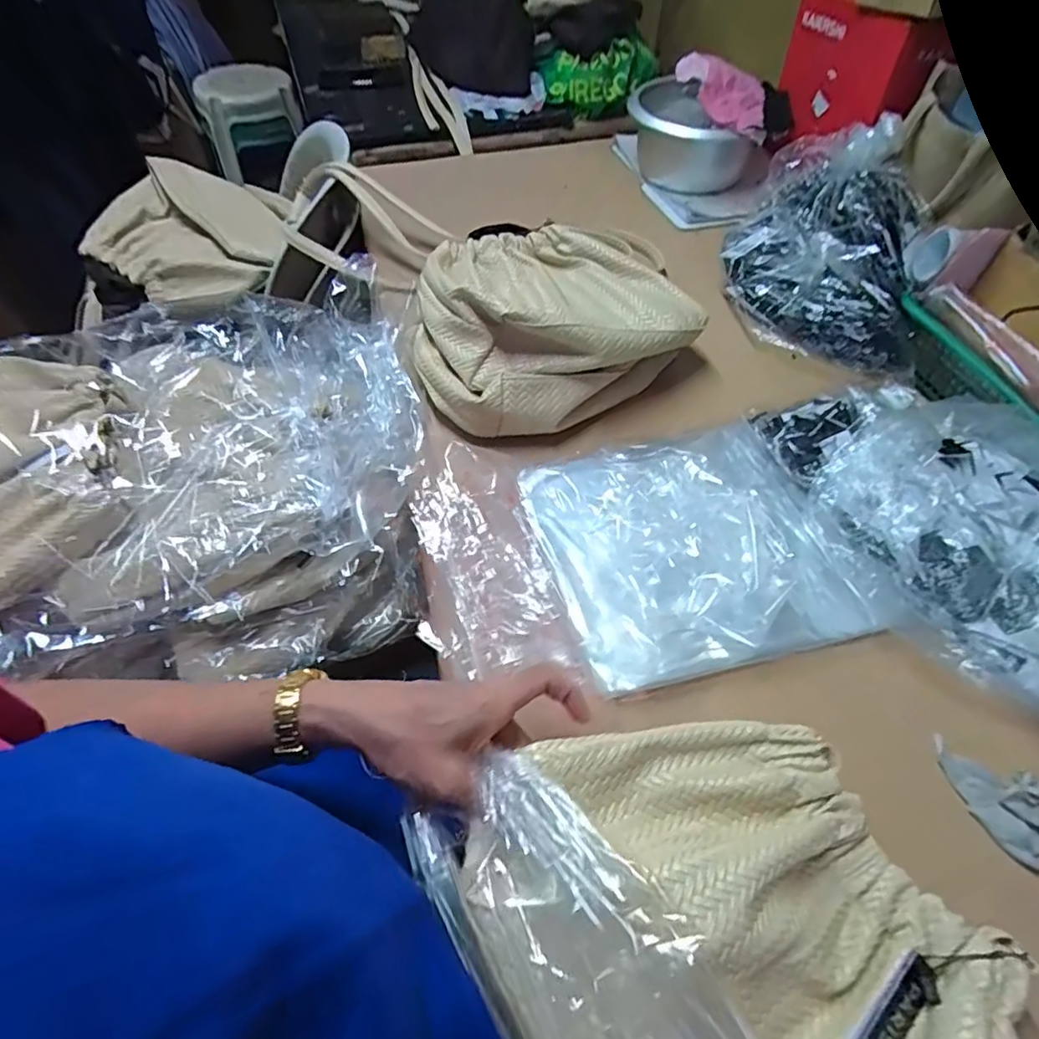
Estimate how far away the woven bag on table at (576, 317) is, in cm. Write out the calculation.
Opposite edges: (413, 330), (703, 330)
True size ≈ 31.2 cm
Size in pixels = 703 - 413 = 290 px
Focal length ≈ 570 px
Depth = focal length * true size / size in pixels = 570 * 31.2 / 290 = 61.3 cm
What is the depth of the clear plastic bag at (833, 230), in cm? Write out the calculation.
Opposite edges: (882, 114), (881, 377)
True size ≈ 30.8 cm
Size in pixels = sqrt((882 - 881)^2 + (377 - 114)^2) = 263 px
Depth = focal length * true size / size in pixels = 570 * 30.8 / 263 = 66.8 cm
